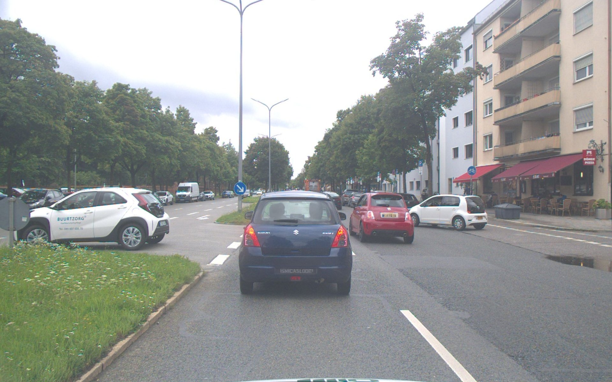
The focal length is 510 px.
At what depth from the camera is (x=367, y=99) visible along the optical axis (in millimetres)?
57574

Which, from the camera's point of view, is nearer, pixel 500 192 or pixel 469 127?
pixel 500 192

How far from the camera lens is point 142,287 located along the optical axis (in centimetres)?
629

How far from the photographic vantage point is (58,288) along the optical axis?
612cm

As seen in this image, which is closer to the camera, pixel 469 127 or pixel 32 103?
pixel 32 103

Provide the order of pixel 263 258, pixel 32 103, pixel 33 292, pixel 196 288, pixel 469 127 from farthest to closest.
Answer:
pixel 469 127, pixel 32 103, pixel 196 288, pixel 263 258, pixel 33 292

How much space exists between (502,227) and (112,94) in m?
37.8

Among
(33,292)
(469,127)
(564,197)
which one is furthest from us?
(469,127)

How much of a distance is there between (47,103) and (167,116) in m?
26.9

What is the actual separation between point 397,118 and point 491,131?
14541 mm

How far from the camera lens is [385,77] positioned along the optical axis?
3311cm

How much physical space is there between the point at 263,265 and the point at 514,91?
38592mm

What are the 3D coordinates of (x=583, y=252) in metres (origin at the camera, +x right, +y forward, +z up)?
(7.32, 13.83, -1.67)

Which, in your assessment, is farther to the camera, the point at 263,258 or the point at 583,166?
the point at 583,166

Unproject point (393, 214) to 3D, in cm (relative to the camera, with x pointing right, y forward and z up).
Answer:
(236, 1478, -73)

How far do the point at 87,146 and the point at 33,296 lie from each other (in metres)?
34.7

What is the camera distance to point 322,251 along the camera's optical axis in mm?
7106

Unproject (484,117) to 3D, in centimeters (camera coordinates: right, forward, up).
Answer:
(1488, 4425, 575)

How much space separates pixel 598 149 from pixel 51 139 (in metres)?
35.5

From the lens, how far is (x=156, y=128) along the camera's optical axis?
58208 millimetres

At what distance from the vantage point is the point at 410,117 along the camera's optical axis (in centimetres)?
3124

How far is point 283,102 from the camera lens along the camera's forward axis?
54.2 m

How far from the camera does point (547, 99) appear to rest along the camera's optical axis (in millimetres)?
32533
